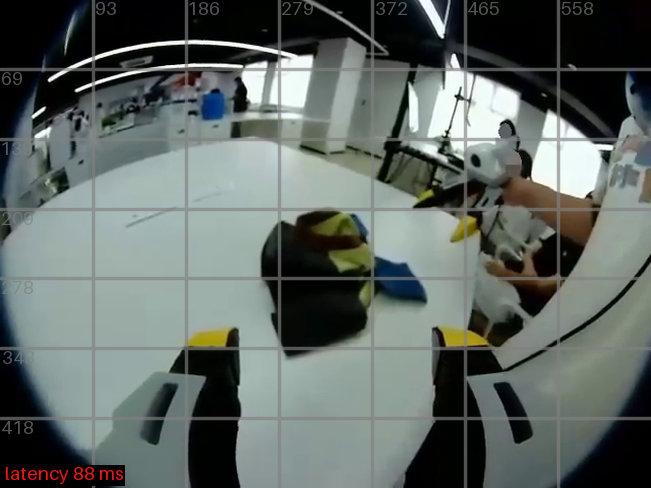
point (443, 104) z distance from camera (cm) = 337
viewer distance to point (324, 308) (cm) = 23
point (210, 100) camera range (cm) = 185
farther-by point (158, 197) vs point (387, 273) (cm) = 9
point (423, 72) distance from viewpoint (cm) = 325
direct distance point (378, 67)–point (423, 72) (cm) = 106
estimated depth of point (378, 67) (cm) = 366
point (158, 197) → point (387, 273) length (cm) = 55
